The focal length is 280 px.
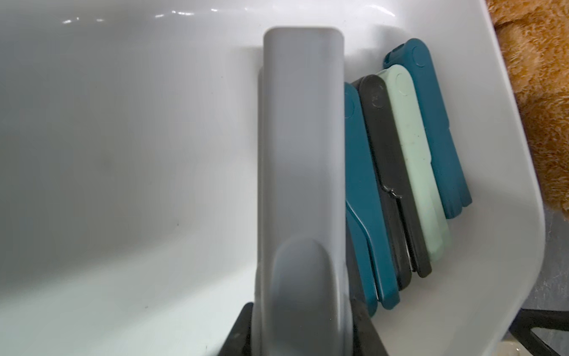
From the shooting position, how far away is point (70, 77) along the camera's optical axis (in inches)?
5.13

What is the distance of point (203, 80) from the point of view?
6.19 inches

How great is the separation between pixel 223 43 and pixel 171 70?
0.110ft

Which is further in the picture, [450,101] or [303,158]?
[450,101]

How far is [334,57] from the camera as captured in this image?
71mm

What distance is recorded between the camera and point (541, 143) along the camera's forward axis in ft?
0.892

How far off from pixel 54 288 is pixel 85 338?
2.4 centimetres

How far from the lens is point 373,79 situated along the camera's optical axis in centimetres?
18.5

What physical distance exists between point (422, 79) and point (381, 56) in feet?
0.125

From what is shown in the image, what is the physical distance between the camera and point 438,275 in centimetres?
20.0

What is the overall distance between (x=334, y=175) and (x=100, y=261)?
11.7 cm

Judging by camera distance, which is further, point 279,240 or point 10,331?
point 10,331

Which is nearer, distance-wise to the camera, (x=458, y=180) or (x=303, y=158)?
(x=303, y=158)

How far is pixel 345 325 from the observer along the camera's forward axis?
2.85 inches

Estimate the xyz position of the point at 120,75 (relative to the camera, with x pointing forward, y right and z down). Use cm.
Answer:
(13.9, -7.7, -4.6)

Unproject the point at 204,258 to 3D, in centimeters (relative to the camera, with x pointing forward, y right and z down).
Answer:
(15.3, -4.0, 3.9)

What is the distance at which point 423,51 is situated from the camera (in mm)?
214
